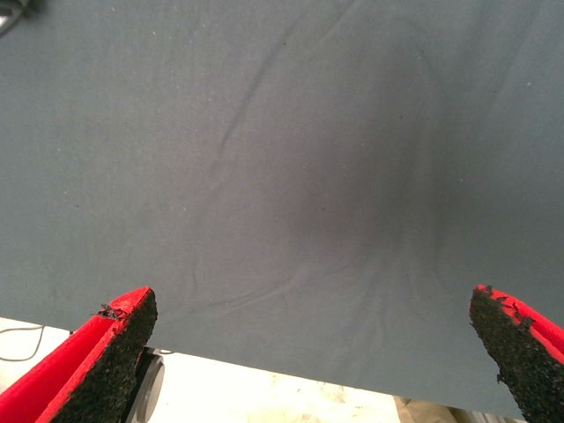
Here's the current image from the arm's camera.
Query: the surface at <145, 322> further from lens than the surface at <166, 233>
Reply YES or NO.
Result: NO
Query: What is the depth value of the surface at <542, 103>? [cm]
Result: About 21.1cm
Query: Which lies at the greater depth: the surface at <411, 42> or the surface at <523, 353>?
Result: The surface at <411, 42>
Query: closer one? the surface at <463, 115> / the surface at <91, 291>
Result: The surface at <463, 115>
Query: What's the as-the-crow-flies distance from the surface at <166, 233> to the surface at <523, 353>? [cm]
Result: About 23.9cm
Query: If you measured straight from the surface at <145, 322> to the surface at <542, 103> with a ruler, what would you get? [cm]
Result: About 25.1cm
